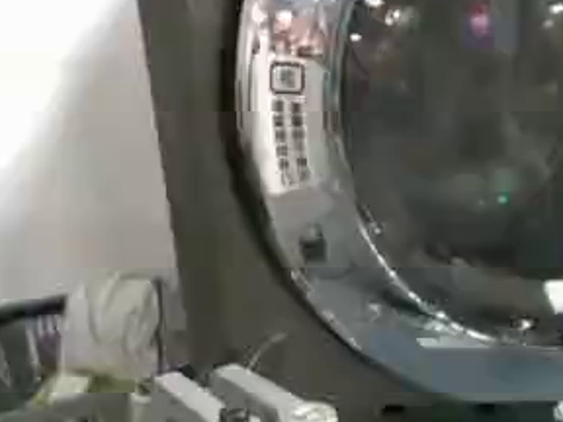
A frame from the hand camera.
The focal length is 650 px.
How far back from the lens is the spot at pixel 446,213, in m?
Approximately 0.569 metres
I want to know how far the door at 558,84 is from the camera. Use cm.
Approximately 54.6 centimetres
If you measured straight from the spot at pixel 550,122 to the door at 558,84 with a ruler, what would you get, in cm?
Approximately 3.4 centimetres
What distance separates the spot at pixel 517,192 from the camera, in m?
Approximately 0.564 metres
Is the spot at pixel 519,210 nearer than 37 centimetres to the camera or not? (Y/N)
N
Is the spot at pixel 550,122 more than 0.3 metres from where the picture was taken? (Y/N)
Y
